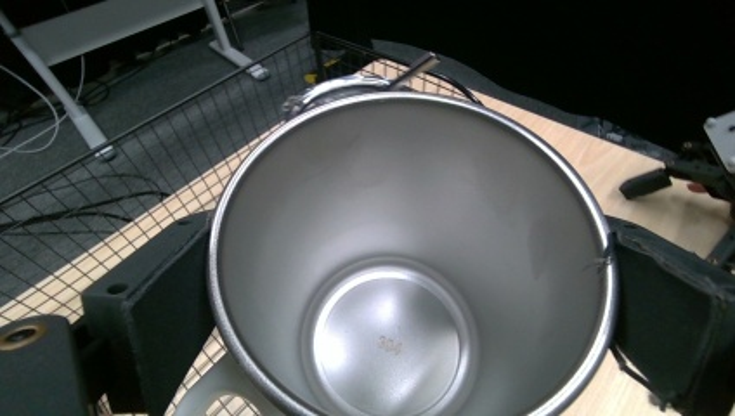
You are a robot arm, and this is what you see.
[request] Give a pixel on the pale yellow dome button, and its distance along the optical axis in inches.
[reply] Pale yellow dome button not found.
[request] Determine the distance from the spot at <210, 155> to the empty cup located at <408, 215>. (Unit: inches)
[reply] Approx. 58.0 inches.
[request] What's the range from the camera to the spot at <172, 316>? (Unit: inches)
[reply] Approx. 2.7 inches.
